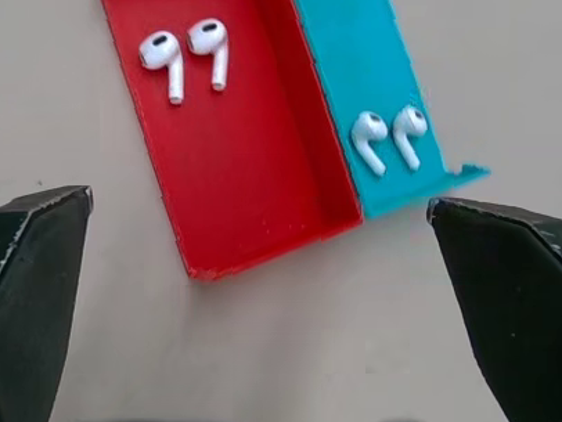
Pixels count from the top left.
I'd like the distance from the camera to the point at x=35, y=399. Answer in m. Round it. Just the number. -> 0.07
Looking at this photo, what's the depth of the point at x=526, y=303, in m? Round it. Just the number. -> 0.08
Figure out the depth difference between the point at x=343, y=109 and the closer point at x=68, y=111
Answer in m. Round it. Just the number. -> 0.05
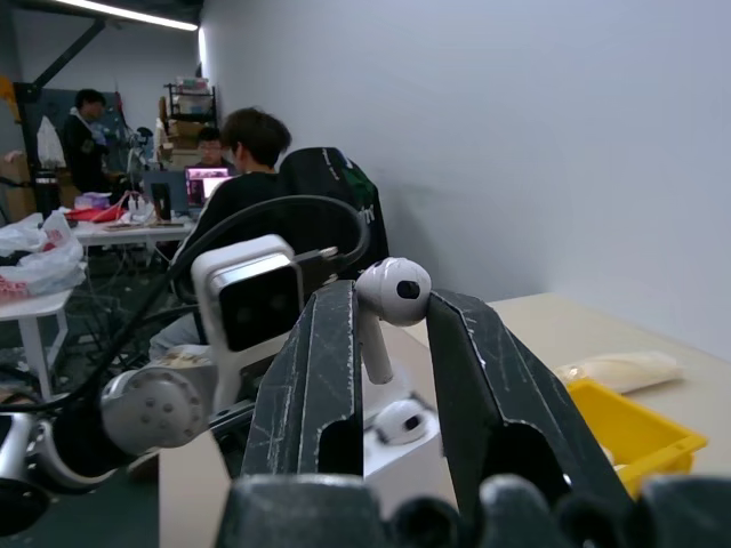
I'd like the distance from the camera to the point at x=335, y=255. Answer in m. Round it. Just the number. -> 0.24
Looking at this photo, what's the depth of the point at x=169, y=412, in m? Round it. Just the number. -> 0.28
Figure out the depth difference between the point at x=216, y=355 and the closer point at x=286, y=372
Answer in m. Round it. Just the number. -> 0.16
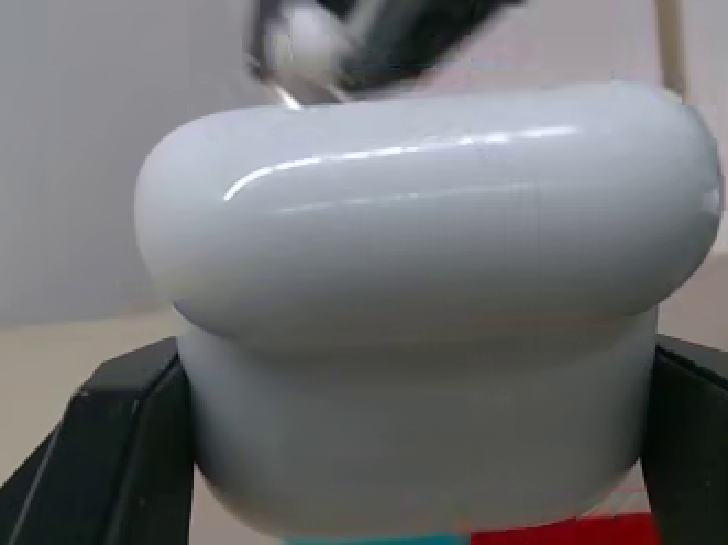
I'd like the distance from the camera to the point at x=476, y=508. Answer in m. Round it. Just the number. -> 0.09
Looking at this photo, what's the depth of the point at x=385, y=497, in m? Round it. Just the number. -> 0.09
